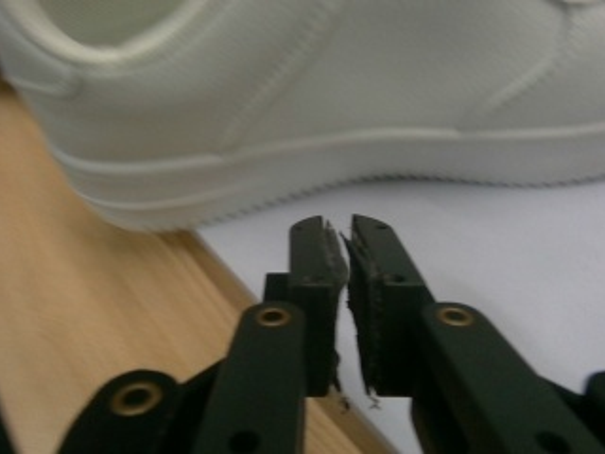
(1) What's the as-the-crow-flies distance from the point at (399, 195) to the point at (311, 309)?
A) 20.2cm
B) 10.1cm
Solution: B)
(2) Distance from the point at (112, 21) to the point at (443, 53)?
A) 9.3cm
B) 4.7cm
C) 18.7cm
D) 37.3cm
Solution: A)
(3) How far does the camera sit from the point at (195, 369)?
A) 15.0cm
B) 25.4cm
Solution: A)
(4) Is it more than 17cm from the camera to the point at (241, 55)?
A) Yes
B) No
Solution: B)
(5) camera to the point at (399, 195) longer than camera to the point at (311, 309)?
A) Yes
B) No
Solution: A)
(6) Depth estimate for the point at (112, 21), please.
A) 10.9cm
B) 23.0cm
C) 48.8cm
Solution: A)
